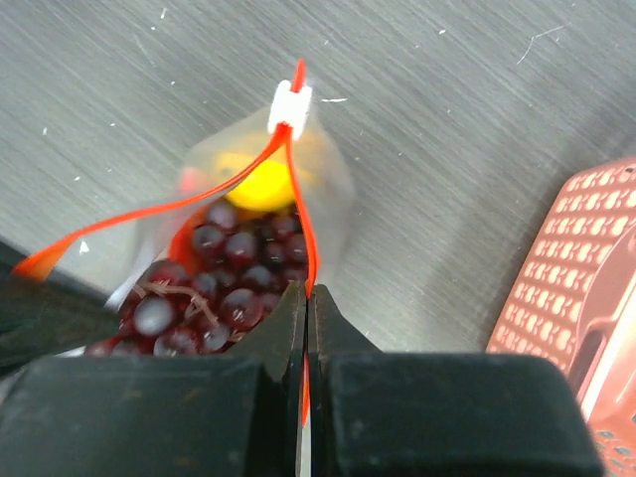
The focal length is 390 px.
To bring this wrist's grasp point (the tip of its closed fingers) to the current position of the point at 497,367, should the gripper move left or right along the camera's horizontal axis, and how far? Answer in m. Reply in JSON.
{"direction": "right", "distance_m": 0.018}

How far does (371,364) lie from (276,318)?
0.072 meters

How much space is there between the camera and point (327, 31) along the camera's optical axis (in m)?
0.377

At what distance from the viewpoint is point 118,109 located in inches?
15.16

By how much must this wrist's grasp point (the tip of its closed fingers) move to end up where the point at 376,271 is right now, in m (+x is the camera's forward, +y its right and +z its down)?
(0.244, 0.066, 0.011)

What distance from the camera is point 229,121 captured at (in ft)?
1.261

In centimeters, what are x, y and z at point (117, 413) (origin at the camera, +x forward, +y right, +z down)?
(3.2, -1.6, 1.4)

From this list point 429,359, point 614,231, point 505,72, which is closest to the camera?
point 429,359

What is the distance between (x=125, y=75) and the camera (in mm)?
382

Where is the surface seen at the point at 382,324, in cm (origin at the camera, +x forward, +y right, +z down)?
(39.7, 7.1, 8.3)

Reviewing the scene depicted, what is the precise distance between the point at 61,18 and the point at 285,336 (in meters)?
0.447

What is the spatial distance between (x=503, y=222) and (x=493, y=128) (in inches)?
3.65

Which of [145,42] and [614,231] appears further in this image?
[145,42]

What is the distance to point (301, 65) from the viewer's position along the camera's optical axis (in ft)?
1.237

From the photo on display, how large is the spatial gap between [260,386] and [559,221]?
1.239 feet

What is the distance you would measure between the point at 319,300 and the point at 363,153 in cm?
29.0

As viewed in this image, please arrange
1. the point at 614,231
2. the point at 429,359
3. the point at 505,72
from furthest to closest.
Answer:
the point at 505,72, the point at 614,231, the point at 429,359

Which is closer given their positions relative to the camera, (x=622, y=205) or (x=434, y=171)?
(x=622, y=205)

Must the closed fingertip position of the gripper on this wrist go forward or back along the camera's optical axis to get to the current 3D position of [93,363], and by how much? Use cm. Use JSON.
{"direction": "back", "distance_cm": 11.5}

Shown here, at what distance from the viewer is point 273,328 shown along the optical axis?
0.096m

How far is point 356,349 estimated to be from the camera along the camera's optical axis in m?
0.084

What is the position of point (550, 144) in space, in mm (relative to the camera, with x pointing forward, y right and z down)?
(382, 234, -97)

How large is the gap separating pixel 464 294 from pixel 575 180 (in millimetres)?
146

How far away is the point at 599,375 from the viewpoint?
22.5 centimetres

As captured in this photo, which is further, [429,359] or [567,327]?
[567,327]

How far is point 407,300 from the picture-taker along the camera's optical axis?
0.395 m

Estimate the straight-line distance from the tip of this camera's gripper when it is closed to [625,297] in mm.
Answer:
201
